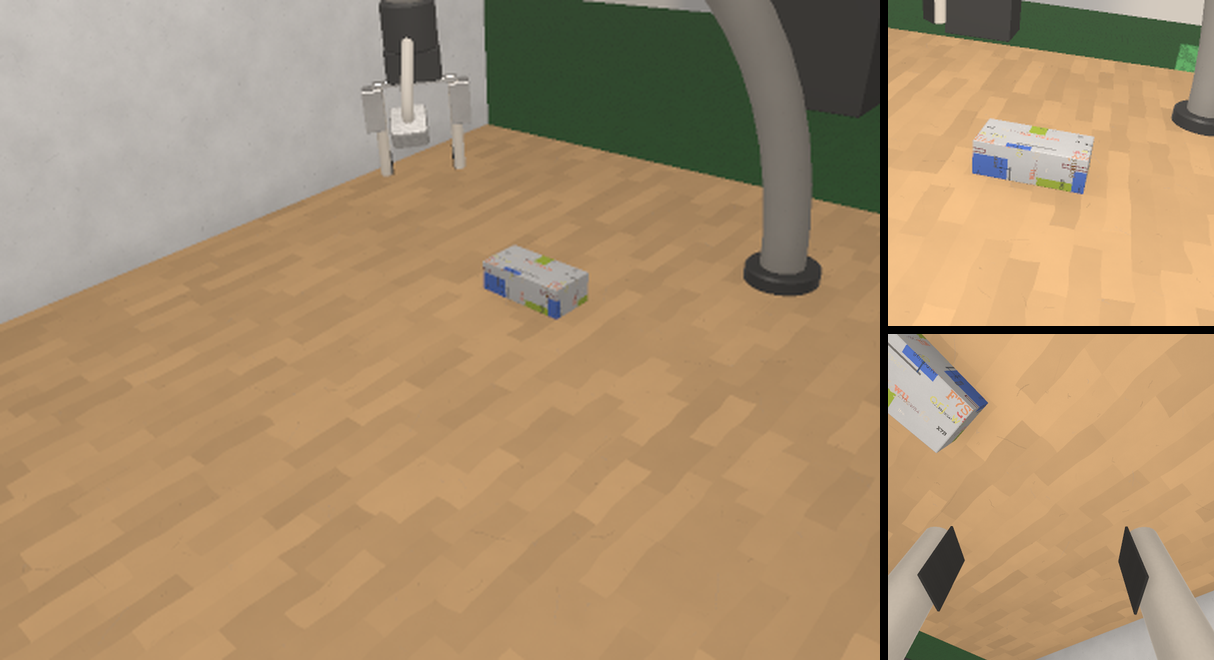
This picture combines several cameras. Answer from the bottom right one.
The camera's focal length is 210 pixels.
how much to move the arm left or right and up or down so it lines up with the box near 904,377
I'd say 11.5 cm left and 6.3 cm up.
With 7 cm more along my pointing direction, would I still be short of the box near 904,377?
Yes.
